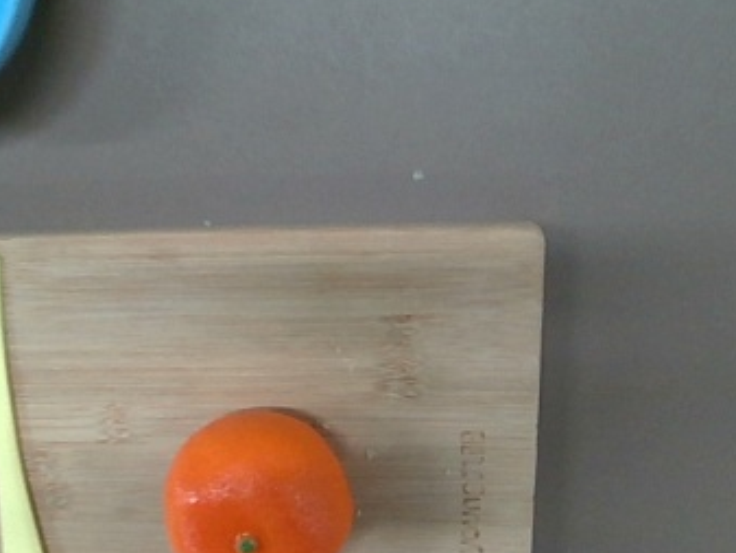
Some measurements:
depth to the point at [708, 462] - 0.369 m
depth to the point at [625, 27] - 0.340 m
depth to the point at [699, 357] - 0.362 m
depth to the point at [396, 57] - 0.343 m
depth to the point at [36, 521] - 0.367 m
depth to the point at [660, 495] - 0.373 m
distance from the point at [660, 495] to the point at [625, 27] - 0.195 m
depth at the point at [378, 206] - 0.353 m
